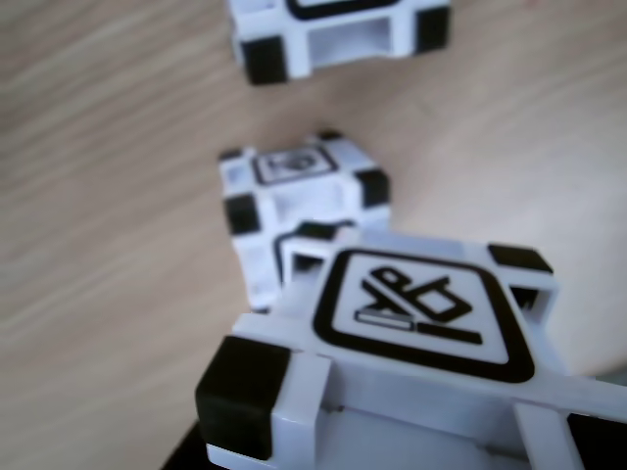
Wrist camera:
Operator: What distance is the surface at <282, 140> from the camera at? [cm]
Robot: 12.4 cm
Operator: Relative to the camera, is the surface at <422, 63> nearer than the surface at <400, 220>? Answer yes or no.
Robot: Yes
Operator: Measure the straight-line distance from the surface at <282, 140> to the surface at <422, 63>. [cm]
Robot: 7.3 cm
